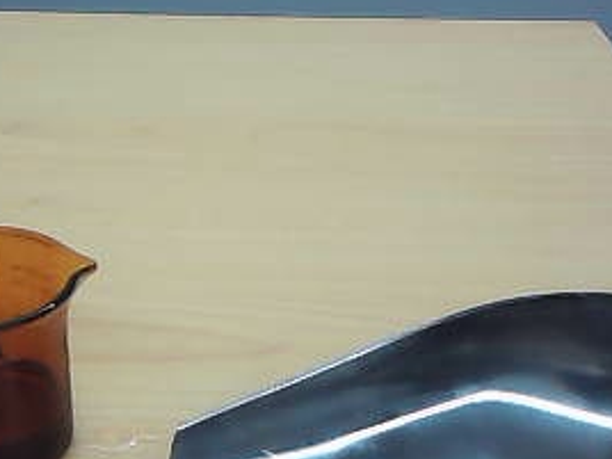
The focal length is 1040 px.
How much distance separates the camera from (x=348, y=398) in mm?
307

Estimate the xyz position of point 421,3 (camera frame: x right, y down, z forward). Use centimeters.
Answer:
(19.6, -38.9, 184.7)

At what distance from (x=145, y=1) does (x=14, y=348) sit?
155.9 centimetres

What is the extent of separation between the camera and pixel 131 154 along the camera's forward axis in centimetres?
51.0

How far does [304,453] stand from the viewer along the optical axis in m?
0.298

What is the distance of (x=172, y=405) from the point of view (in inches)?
13.49

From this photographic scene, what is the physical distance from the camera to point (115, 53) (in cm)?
63.1

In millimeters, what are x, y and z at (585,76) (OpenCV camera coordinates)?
(160, -88, 628)

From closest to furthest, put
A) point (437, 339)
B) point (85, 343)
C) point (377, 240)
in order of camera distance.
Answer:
point (437, 339), point (85, 343), point (377, 240)

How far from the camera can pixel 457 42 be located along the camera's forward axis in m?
0.672

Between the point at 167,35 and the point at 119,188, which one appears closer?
the point at 119,188

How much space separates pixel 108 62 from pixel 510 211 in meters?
0.268

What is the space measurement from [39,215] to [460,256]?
182mm

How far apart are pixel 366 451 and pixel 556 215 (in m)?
0.212

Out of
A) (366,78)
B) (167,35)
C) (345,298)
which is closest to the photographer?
(345,298)

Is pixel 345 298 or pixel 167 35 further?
pixel 167 35

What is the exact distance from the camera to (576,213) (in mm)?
480

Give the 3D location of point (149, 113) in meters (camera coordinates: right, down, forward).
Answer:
(-0.084, -0.063, 0.557)

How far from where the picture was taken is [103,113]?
0.554m

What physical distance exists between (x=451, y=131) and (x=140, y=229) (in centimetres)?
18.8

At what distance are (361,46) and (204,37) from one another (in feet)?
0.325

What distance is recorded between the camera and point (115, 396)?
1.133 feet

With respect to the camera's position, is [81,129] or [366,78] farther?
[366,78]
